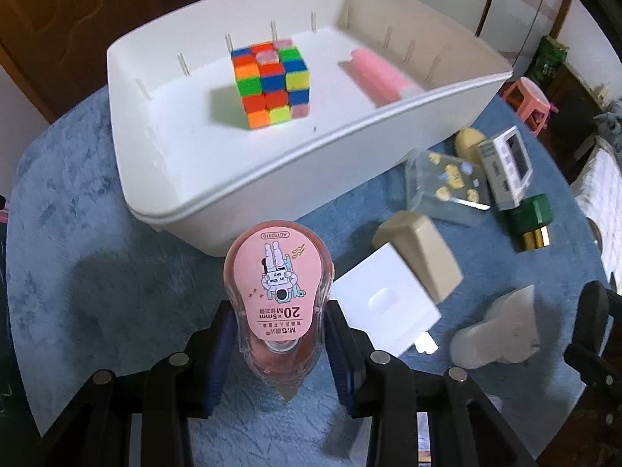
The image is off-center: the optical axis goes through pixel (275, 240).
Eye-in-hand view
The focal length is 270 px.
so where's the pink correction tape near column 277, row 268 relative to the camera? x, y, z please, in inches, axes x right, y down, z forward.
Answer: (0.0, 0.4, 4.3)
